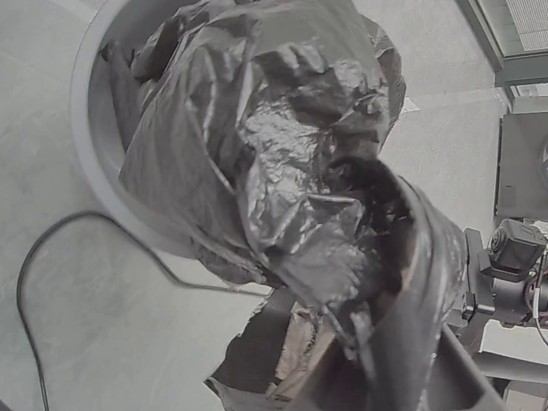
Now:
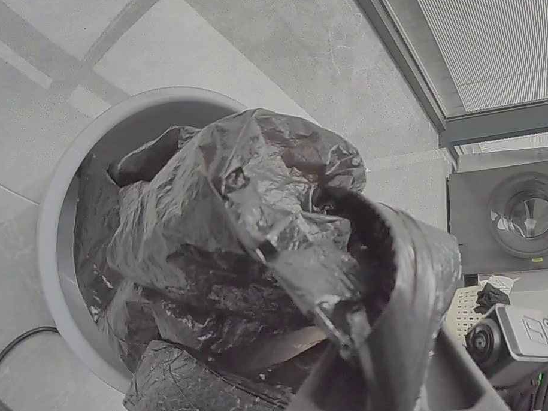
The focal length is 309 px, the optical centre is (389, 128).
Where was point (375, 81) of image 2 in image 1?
[430, 9]
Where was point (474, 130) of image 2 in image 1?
[532, 70]
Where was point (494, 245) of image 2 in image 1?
[542, 192]
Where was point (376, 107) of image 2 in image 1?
[430, 35]
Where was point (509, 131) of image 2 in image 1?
out of view
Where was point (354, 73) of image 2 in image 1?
out of view
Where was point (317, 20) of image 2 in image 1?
out of view
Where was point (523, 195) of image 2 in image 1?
out of view
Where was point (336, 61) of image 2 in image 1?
out of view
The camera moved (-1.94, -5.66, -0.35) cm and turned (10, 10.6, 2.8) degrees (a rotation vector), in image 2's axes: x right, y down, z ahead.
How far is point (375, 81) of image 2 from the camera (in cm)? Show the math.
Same point in image 1: (430, 9)
Lens distortion: too large to triangulate
Estimated depth: about 98.8 cm
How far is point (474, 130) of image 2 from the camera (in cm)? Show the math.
Same point in image 1: (532, 70)
Lens distortion: too large to triangulate
Estimated depth: about 157.6 cm
